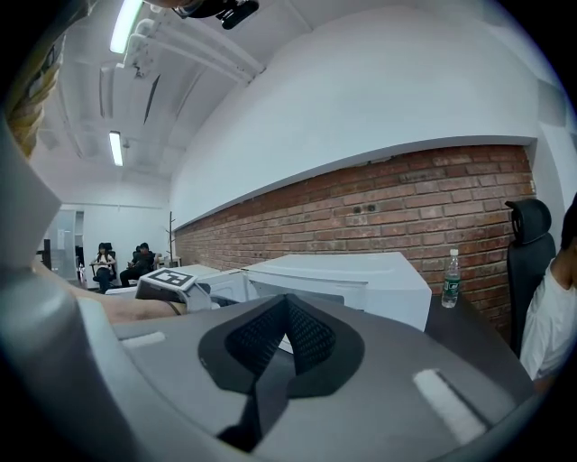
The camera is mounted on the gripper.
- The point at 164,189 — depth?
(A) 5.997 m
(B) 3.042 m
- B
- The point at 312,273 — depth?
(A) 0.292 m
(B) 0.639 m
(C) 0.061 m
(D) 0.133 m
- A
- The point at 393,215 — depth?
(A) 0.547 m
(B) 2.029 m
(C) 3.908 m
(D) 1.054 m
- A
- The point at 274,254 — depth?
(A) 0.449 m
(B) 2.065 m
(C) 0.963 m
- C
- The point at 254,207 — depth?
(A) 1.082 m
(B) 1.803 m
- A
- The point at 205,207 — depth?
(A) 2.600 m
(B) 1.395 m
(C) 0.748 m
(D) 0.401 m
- B
